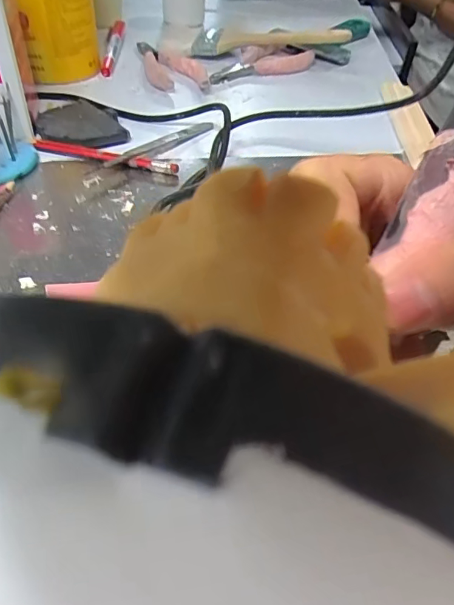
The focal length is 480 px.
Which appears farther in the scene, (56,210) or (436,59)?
(436,59)

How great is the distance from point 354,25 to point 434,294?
58.1 centimetres

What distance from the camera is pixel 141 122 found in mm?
398

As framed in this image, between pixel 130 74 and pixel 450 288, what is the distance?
17.05 inches

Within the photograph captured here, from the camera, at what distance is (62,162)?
0.345m

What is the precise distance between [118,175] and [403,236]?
0.794 ft

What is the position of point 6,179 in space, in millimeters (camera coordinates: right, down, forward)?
(-147, -83, 320)

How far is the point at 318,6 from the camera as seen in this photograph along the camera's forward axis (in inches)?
28.69

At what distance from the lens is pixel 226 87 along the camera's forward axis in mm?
466

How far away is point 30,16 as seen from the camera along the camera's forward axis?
1.284 feet

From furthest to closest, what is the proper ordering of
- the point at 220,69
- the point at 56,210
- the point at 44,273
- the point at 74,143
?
1. the point at 220,69
2. the point at 74,143
3. the point at 56,210
4. the point at 44,273

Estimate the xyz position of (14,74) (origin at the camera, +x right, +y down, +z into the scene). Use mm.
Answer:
(-144, -155, 323)

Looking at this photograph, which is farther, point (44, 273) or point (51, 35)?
point (51, 35)

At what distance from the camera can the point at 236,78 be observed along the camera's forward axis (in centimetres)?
47.7

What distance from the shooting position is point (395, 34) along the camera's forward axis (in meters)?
1.156

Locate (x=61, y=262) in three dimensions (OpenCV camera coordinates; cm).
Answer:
(-9.3, -2.3, 27.0)

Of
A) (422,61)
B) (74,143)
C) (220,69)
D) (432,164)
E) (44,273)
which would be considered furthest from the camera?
(422,61)

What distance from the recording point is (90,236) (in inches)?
11.32

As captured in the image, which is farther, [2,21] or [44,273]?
[2,21]

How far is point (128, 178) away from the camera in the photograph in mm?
335

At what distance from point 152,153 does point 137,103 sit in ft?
0.314

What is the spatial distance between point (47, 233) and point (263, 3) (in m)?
0.586
